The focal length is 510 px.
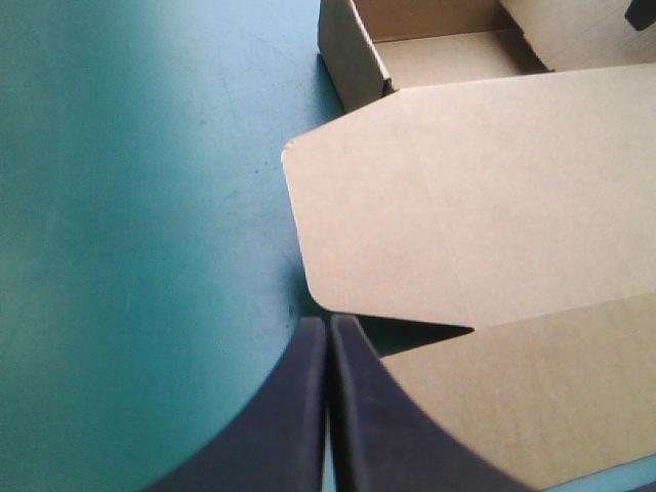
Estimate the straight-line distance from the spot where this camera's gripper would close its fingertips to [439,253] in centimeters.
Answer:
20.5

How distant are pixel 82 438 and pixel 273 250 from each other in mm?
178

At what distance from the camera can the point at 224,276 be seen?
0.388 m

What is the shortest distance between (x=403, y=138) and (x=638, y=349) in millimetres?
189

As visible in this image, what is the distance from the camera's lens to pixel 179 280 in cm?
38.4

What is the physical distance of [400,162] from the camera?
13.40 inches

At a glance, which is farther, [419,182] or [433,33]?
[433,33]

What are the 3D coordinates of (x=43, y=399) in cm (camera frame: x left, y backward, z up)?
(17.9, -32.7, -11.4)

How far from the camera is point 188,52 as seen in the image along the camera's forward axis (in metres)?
0.550

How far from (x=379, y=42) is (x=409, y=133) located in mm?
259

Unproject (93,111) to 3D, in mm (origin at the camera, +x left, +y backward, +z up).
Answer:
(219, -487, 105)

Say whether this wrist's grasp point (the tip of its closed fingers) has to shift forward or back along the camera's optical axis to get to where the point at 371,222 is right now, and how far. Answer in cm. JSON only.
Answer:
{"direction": "forward", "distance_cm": 20.1}

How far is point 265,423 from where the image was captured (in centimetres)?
7.4

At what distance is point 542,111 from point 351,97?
17.1cm

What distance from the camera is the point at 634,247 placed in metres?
0.323

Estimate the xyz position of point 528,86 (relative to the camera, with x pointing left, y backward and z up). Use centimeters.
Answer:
(-15.0, -37.6, 9.9)

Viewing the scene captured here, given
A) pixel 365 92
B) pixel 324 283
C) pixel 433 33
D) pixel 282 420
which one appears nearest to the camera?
pixel 282 420

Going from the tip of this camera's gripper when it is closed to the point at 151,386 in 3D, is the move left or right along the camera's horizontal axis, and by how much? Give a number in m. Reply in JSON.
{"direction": "left", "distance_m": 0.115}

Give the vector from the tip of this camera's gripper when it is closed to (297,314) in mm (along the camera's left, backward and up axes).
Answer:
(21, -253, -37)

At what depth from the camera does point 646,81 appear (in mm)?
390

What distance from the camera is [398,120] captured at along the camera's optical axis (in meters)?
0.356

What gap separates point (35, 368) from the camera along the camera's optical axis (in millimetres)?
338

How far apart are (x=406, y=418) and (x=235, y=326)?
0.991ft

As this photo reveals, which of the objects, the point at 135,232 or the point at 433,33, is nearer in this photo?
the point at 135,232

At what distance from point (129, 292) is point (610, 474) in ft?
1.124

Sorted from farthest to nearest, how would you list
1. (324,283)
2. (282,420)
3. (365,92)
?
(365,92), (324,283), (282,420)
